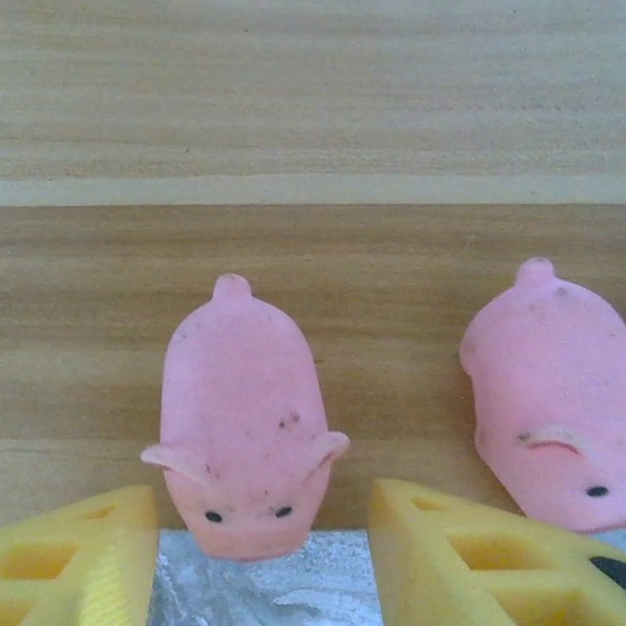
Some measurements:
Confirm or deny: the pink pig at pixel [244, 393] is wider than 1.8in. (yes/no) no
distance from camera to the shelf at pixel [231, 131]? (in inches) 5.7
Compute the depth of the pink pig at pixel [244, 393] in camera coordinates. (in inches) 3.4
